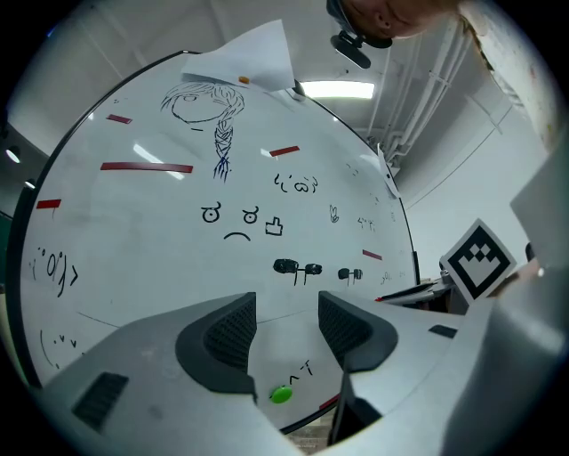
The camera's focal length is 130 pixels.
Q1. If I'm looking through this camera, how far away is the braid at (224, 141), in cm? Format: JSON
A1. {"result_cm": 16.9}

Q2. How much farther from the camera is the spot at pixel (284, 146) than the spot at pixel (220, 193), in cm? Format: JSON
A2. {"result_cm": 8.2}

Q3. How far back is the spot at pixel (351, 225) relative to the spot at pixel (252, 283), as seen by the camera, in cm? Format: JSON
A3. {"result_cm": 13.1}

Q4. Is the spot at pixel (363, 154) or the spot at pixel (234, 337) the nearer one? Format: JSON
A4. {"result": "spot at pixel (234, 337)"}

